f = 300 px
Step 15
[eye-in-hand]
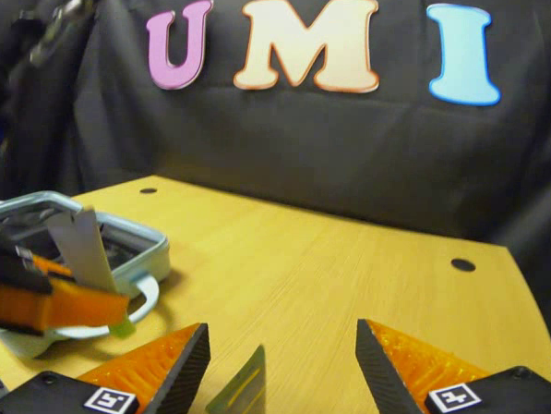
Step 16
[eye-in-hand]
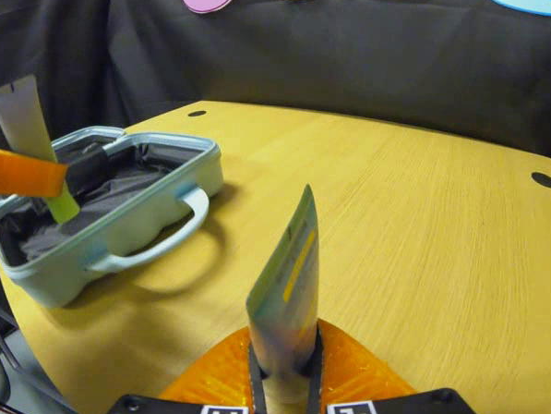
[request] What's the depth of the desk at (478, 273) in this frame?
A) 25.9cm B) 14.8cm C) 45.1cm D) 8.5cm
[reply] A
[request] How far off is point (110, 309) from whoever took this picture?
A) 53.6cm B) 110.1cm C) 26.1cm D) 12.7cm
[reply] C
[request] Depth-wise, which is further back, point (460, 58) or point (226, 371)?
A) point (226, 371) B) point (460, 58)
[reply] B
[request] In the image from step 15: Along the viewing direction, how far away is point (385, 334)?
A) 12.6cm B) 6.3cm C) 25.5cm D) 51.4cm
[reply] A
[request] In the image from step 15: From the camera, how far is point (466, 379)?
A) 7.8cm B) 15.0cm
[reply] A
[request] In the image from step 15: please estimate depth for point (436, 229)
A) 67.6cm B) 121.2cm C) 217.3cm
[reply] A
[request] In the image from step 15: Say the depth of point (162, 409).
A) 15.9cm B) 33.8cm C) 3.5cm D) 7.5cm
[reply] D
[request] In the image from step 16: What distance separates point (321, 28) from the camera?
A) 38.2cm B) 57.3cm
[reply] B
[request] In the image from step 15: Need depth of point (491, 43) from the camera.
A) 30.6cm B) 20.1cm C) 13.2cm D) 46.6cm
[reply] D
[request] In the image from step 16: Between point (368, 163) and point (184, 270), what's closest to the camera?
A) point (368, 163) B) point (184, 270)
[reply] B
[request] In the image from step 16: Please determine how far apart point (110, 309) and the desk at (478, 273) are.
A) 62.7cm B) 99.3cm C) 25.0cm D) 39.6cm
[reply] D
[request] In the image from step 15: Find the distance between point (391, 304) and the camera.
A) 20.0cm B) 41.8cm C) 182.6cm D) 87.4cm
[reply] B
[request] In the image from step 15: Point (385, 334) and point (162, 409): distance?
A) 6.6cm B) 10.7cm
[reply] B
